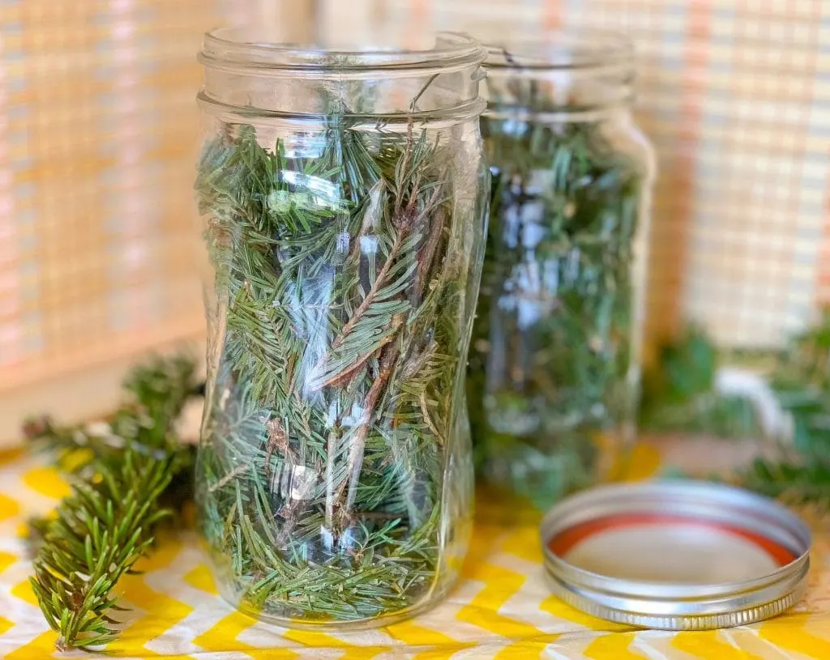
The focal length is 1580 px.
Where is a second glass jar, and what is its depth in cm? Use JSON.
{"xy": [561, 268], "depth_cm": 54.9}
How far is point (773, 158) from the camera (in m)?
0.624
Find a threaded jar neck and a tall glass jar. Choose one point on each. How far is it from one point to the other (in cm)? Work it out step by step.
Threaded jar neck: pixel (341, 76), depth ~ 45.5 cm
Tall glass jar: pixel (337, 324), depth ~ 45.9 cm
Offset in the image plane ~ 7.2 cm
Depth offset = 45.9 - 45.5 = 0.4 cm
Distance = sqrt(offset in the image plane**2 + depth offset**2) = sqrt(7.2**2 + 0.4**2) = 7.2 cm
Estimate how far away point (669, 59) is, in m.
0.634
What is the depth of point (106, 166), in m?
0.619
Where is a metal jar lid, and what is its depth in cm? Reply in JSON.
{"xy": [676, 555], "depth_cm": 53.4}
